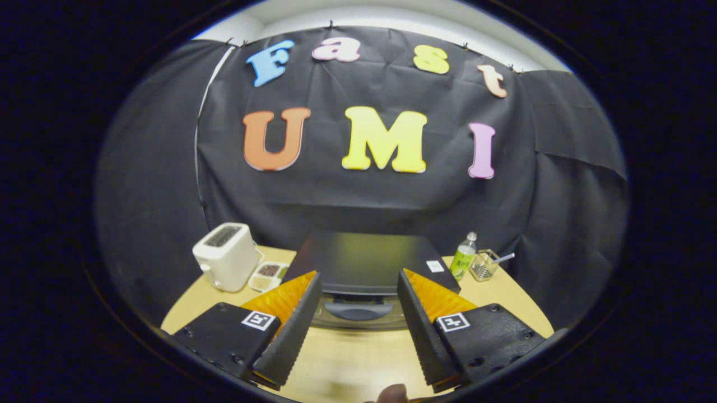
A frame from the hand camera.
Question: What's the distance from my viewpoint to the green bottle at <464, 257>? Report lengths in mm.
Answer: 449

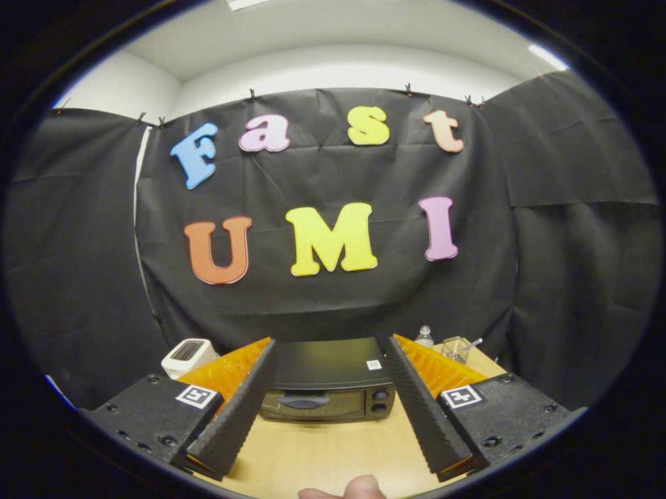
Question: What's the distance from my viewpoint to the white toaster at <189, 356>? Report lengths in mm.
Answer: 494

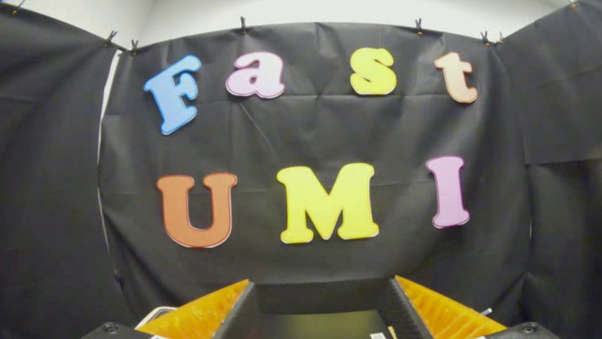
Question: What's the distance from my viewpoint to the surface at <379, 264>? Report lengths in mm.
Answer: 842

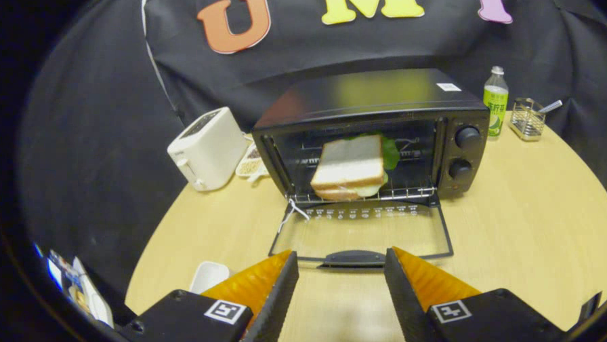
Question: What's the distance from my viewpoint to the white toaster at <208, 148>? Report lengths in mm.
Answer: 471

